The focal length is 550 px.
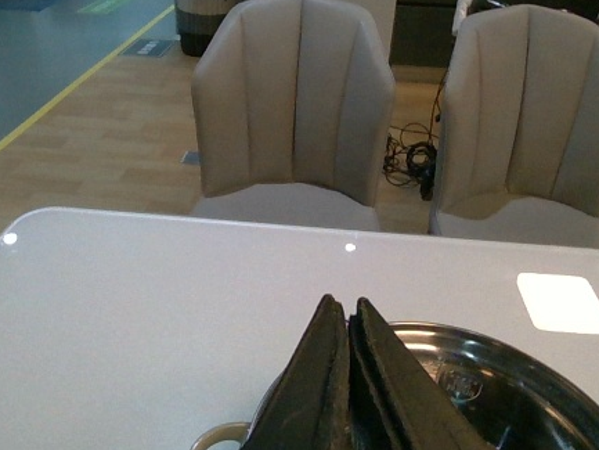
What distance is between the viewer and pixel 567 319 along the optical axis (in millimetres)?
655

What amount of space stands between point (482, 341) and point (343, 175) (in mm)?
1038

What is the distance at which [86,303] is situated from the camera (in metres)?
0.636

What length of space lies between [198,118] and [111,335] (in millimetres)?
828

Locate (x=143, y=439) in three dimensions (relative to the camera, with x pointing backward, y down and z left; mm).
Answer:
(-494, 189, 138)

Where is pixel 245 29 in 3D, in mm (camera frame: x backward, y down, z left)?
(-1317, -474, 131)

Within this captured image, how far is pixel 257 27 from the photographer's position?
1.319 meters

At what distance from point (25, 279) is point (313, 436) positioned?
0.688m

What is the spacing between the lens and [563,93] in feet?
4.301

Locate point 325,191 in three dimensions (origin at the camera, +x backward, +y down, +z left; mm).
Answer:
(-1449, -88, -69)

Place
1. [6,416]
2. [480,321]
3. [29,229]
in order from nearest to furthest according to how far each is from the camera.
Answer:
[6,416]
[480,321]
[29,229]

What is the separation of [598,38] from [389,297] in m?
0.983

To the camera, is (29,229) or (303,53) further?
(303,53)

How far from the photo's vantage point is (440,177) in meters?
1.362

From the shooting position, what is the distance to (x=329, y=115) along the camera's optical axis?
137.8cm

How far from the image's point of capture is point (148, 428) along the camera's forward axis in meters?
0.504

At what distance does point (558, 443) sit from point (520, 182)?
3.841 feet

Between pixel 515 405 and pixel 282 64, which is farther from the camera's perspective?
pixel 282 64

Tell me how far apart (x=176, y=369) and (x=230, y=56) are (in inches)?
36.49

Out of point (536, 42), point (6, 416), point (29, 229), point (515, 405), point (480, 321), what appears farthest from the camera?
point (536, 42)

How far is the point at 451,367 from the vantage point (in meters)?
0.404

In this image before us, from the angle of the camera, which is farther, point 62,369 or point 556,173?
point 556,173

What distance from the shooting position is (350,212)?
136.8 cm
